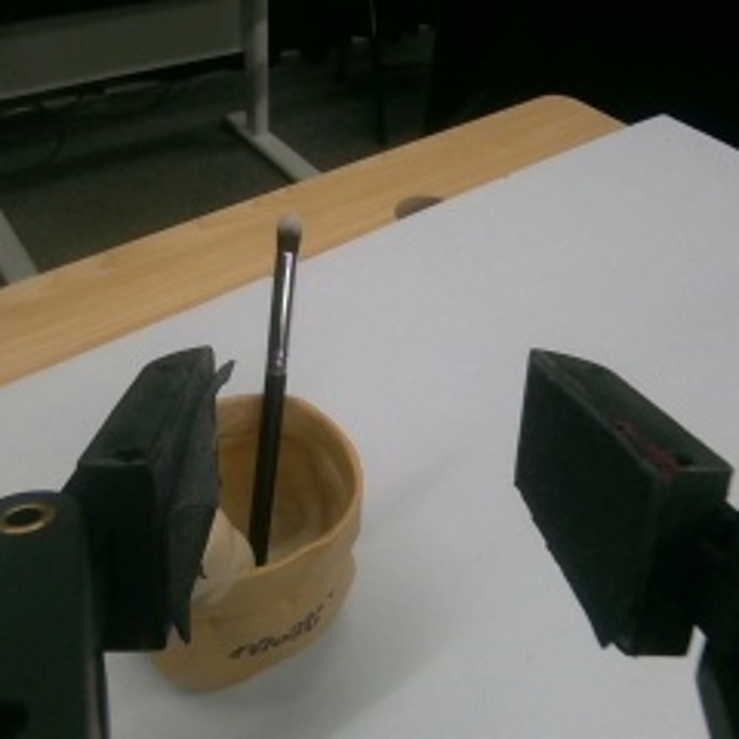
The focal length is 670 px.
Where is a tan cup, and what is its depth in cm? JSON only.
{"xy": [266, 608], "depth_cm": 20.2}
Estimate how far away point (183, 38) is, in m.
1.612
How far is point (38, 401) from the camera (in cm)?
32.3
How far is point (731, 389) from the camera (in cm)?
35.2
